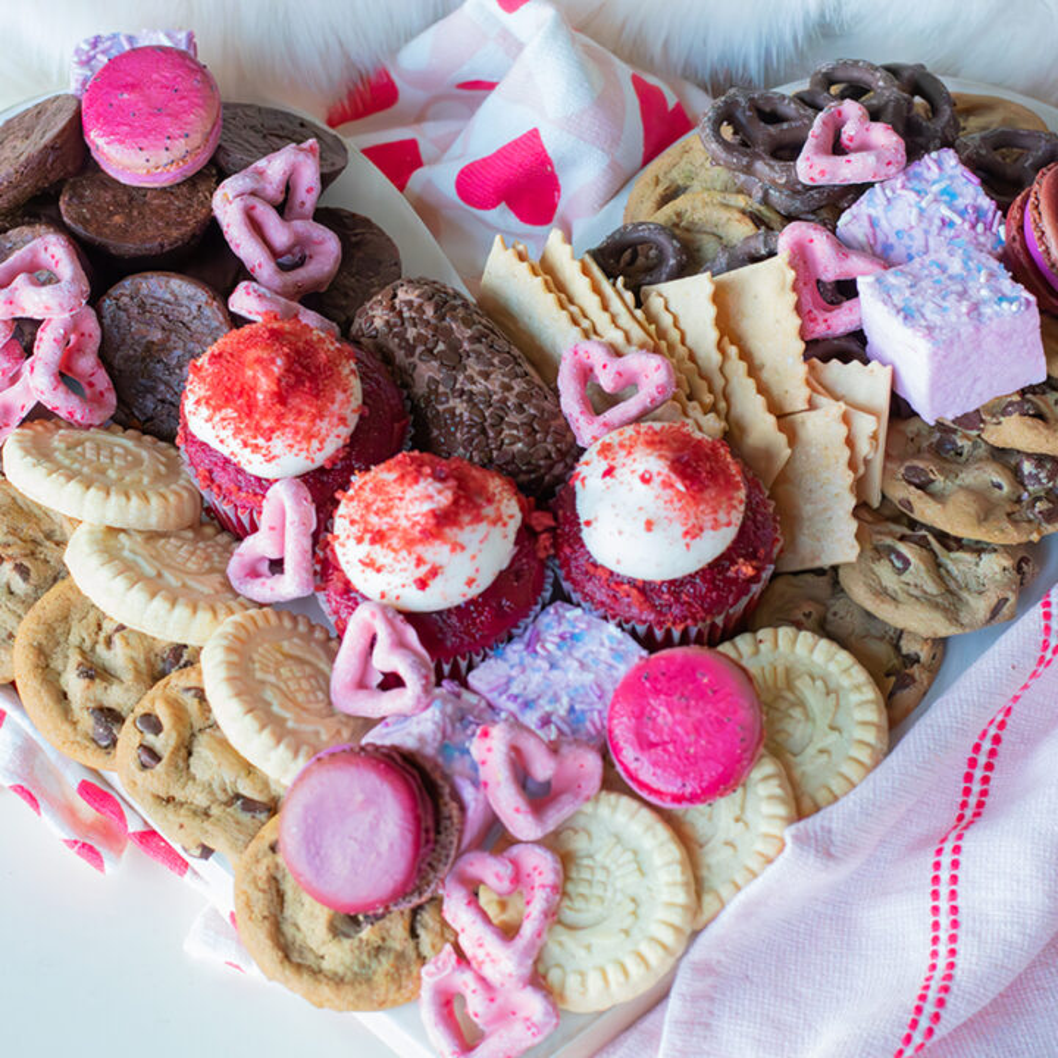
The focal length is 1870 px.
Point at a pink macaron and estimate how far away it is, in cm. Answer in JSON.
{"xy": [685, 726], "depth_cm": 51.6}
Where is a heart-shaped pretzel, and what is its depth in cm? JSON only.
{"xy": [504, 882], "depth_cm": 51.9}
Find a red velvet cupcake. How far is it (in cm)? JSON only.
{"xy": [285, 419], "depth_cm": 54.4}
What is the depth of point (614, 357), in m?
0.57
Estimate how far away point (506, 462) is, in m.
0.56
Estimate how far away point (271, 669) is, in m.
0.55
